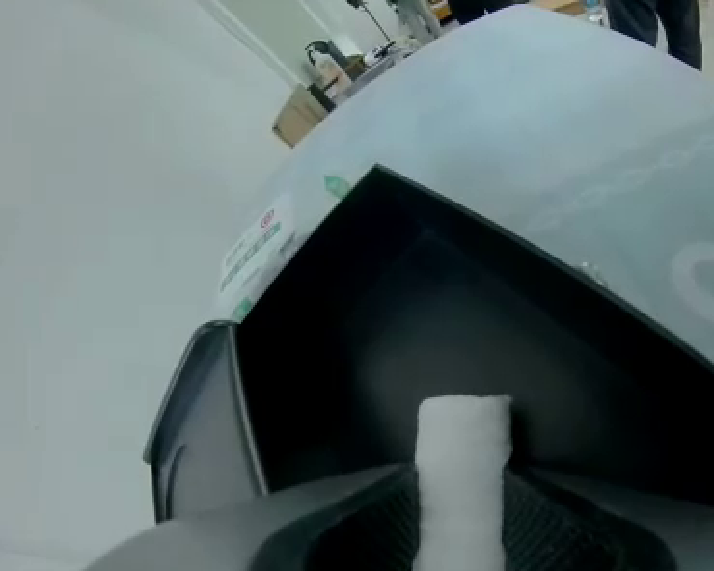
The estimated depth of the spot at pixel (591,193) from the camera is 12.2 centimeters.
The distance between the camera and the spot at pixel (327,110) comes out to 162.5 centimeters.
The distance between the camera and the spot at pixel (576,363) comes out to 9.1 centimeters.
